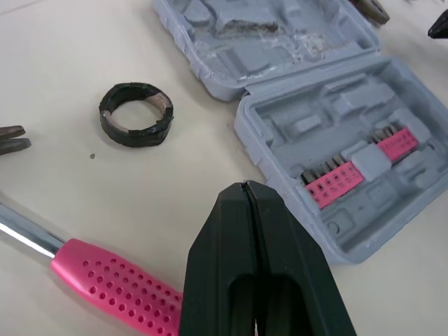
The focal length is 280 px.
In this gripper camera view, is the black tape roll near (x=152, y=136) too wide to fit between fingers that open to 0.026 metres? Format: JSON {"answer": true}
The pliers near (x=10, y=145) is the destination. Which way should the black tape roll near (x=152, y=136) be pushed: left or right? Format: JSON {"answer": "left"}
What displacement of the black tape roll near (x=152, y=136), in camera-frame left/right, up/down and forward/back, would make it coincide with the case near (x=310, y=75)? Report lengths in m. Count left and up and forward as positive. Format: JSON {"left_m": -0.112, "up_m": 0.055, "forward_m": 0.053}
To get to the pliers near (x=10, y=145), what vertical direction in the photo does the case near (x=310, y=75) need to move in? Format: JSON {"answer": "down"}
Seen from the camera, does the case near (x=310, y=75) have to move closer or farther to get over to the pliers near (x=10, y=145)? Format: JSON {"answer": "closer"}
